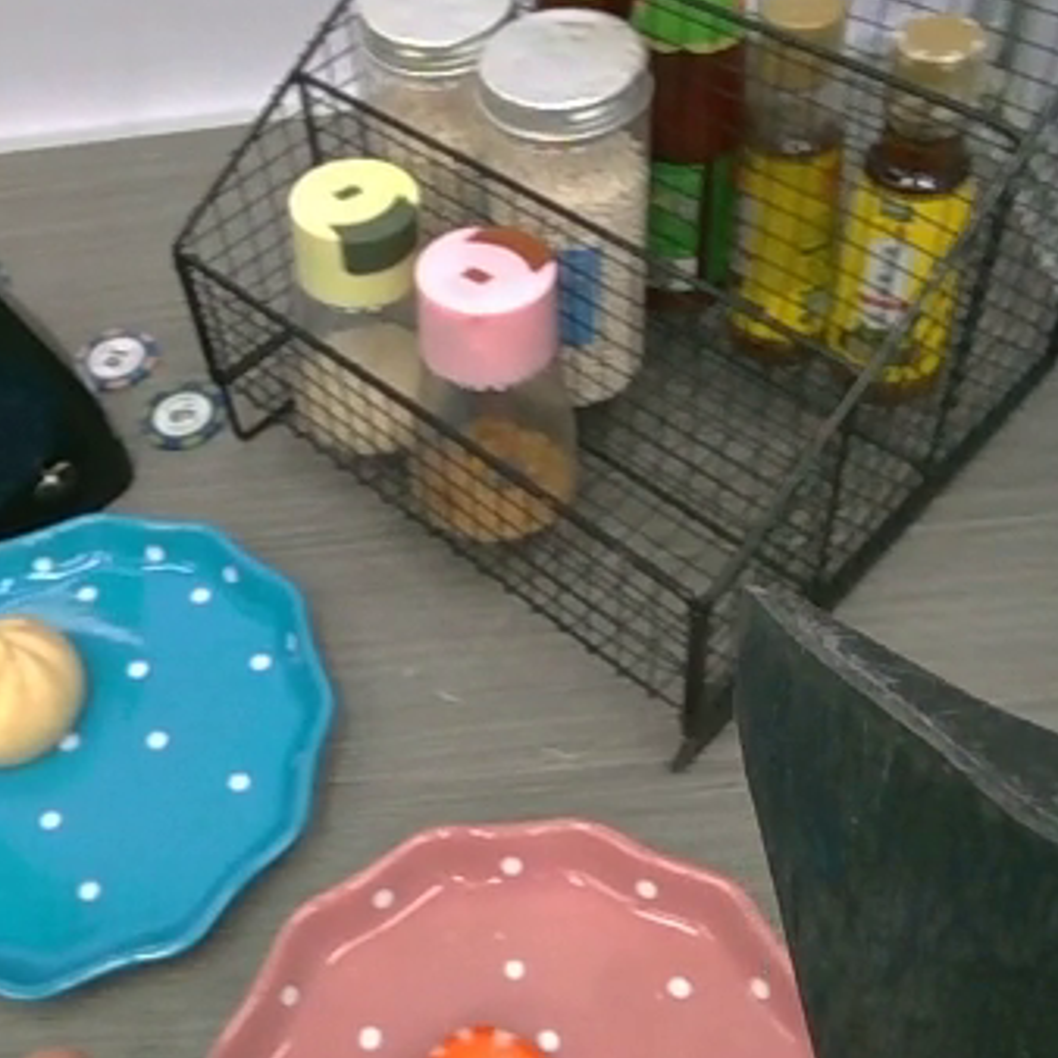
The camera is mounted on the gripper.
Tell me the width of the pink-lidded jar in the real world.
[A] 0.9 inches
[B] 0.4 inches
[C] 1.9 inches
[C]
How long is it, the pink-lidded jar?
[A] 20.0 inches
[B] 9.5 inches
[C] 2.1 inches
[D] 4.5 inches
[D]
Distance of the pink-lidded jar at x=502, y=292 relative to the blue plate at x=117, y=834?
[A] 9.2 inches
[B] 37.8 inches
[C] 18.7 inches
[A]
